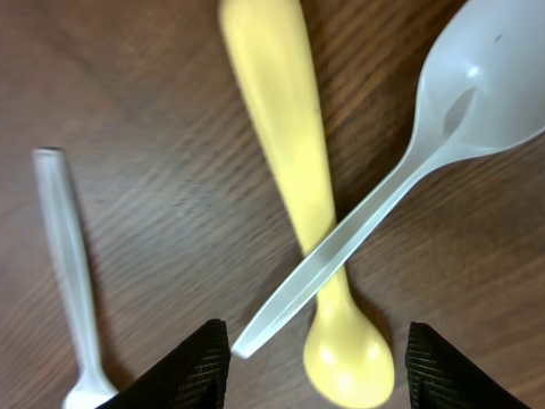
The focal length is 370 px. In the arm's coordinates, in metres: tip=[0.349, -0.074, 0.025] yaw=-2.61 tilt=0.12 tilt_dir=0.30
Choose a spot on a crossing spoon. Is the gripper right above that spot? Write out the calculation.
Crossing spoon: pixel (502, 78)
Spot straight below the gripper: (328, 270)
Gap right in the picture ≈ 0.045 m
Gap up in the picture ≈ 0.061 m
Picture right, in the arm's axes = (cos(yaw), sin(yaw)) = (cos(-2.61), sin(-2.61)) = (-0.862, -0.507)
Picture up, in the arm's axes = (-sin(yaw), cos(yaw)) = (0.507, -0.862)
Move = gap right × picture right + gap up × picture up = 0.045 × (-0.862, -0.507) + 0.061 × (0.507, -0.862) = (-0.008, -0.075) m
Goal = tip + move = (0.349, -0.074) + (-0.008, -0.075) = (0.341, -0.149) m
Distance to move = √((-0.008)² + (-0.075)²) = 0.075 m
Lined up (within 0.02 m)? 0.075 ≥ 0.02, so no
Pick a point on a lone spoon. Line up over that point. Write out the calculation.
Lone spoon: pixel (64, 250)
Spot straight below the gripper: (328, 270)
Gap right in the picture ≈ -0.108 m
Gap up in the picture ≈ -0.006 m (as if seen from straight overhead; perspective puts the point's pixel above the landing spot)
Picture right, in the arm's axes = (cos(yaw), sin(yaw)) = (cos(-2.61), sin(-2.61)) = (-0.862, -0.507)
Picture up, in the arm's axes = (-sin(yaw), cos(yaw)) = (0.507, -0.862)
Move = gap right × picture right + gap up × picture up = -0.108 × (-0.862, -0.507) + (-0.006) × (0.507, -0.862) = (0.090, 0.060) m
Goal = tip + move = (0.349, -0.074) + (0.090, 0.060) = (0.439, -0.014) m
Distance to move = √(0.090² + 0.060²) = 0.108 m
Lined up to begin with (within 0.02 m)? 0.108 ≥ 0.02, so no
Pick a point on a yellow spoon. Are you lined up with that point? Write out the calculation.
Yellow spoon: pixel (286, 170)
Spot straight below the gripper: (328, 270)
Gap right in the picture ≈ -0.012 m
Gap up in the picture ≈ 0.035 m
Picture right, in the arm's axes = (cos(yaw), sin(yaw)) = (cos(-2.61), sin(-2.61)) = (-0.862, -0.507)
Picture up, in the arm's axes = (-sin(yaw), cos(yaw)) = (0.507, -0.862)
Move = gap right × picture right + gap up × picture up = -0.012 × (-0.862, -0.507) + 0.035 × (0.507, -0.862) = (0.028, -0.024) m
Goal = tip + move = (0.349, -0.074) + (0.028, -0.024) = (0.377, -0.098) m
Distance to move = √(0.028² + (-0.024)²) = 0.037 m
Lined up (within 0.02 m)? 0.037 ≥ 0.02, so no
